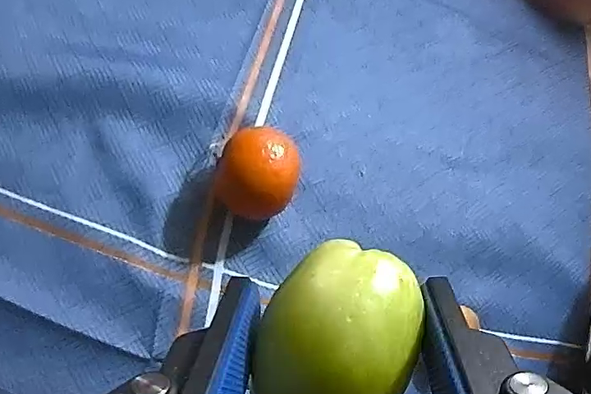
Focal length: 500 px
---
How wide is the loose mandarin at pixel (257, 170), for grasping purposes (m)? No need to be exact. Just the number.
0.03
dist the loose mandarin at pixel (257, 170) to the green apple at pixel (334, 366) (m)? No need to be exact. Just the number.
0.10
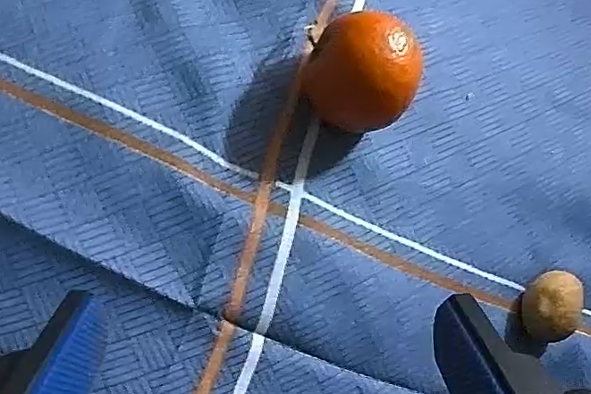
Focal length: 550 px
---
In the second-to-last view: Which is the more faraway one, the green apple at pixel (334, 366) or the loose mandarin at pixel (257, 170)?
loose mandarin
